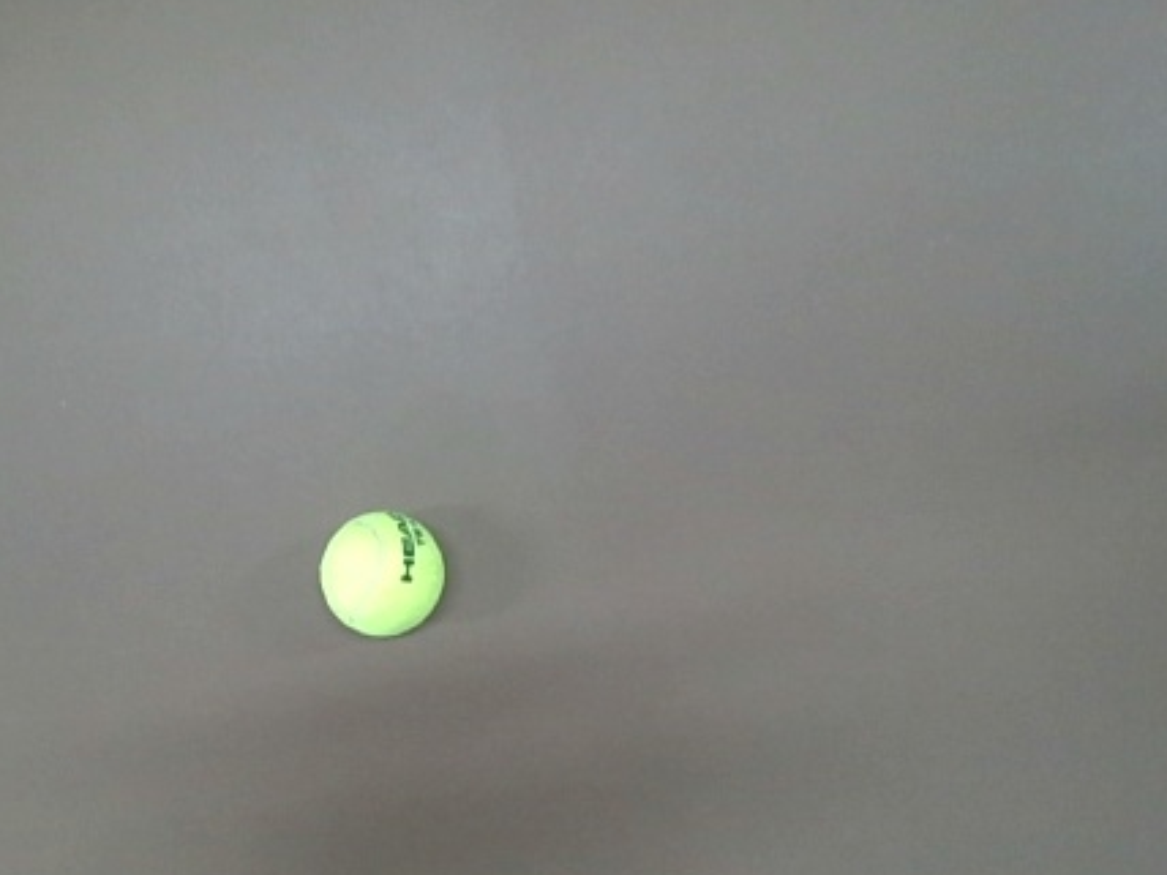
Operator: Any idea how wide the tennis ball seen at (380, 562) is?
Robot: The width across the tennis ball seen at (380, 562) works out to 6.4 centimeters.
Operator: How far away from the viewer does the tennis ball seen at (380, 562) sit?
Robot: The tennis ball seen at (380, 562) lies at roughly 53.7 centimeters from the camera.
